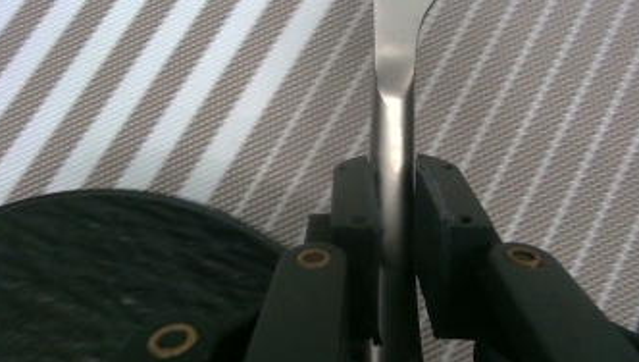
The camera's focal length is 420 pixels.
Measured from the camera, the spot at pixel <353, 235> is 0.08 metres away.
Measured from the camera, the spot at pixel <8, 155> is 0.17 metres away.
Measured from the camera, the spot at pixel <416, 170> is 0.10 metres away.
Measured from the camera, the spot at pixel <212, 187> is 0.16 metres away.
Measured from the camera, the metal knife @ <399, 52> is 0.11 metres away.
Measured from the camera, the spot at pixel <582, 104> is 0.15 metres away.
